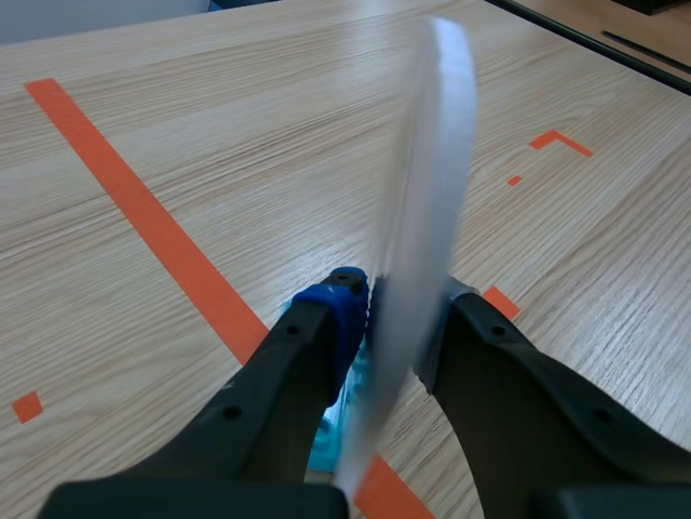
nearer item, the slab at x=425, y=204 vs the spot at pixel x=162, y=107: the slab at x=425, y=204
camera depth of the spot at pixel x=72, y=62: 319 mm
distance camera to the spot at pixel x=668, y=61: 508 mm
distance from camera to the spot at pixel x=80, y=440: 158 mm
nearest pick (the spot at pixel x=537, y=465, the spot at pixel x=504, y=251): the spot at pixel x=537, y=465
